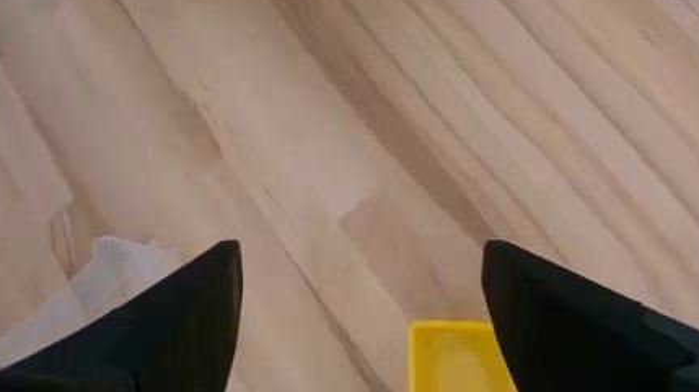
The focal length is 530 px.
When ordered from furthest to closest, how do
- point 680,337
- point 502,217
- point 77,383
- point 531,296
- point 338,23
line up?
point 338,23 > point 502,217 > point 531,296 > point 680,337 > point 77,383

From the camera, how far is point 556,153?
0.400 metres

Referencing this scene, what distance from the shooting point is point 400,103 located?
425 mm

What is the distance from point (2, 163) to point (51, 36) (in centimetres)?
13.3

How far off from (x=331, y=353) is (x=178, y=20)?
12.74 inches

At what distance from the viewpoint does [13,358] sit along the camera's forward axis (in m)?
0.467

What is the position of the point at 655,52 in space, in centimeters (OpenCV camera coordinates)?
(22.5, -10.6, 39.4)

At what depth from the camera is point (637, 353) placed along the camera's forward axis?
0.066m

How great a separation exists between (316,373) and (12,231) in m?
0.318

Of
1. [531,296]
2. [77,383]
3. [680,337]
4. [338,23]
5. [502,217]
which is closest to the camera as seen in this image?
[77,383]

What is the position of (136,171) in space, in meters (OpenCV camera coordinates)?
(-0.192, -0.022, 0.462)

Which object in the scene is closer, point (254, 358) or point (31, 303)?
point (254, 358)

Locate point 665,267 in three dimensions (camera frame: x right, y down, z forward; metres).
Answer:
(0.220, 0.049, 0.380)

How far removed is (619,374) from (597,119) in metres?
0.369

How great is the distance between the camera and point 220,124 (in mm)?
452

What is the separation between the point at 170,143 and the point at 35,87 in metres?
0.163

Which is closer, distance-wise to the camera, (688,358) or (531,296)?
(688,358)

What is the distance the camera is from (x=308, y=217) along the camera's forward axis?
430 mm

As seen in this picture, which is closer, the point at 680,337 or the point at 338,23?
the point at 680,337

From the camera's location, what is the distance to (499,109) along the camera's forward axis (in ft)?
1.346

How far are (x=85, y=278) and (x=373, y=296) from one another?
0.851 ft

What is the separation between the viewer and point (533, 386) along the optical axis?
90 mm

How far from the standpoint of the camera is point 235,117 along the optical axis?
450 mm
